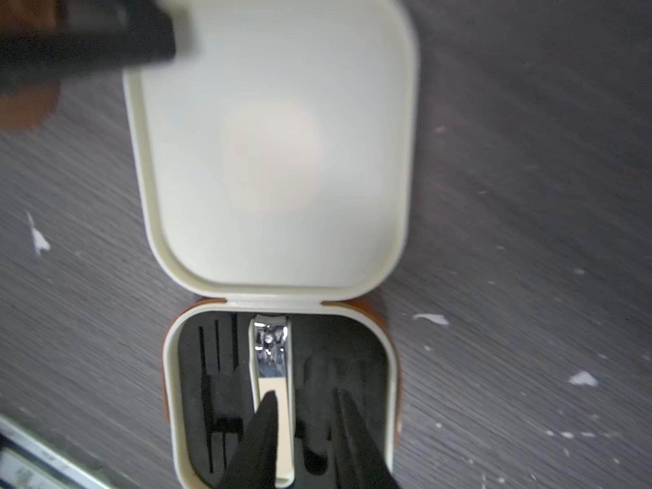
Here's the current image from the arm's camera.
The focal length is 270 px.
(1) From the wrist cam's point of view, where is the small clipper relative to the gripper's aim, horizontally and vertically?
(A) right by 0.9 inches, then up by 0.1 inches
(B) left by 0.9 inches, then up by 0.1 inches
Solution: B
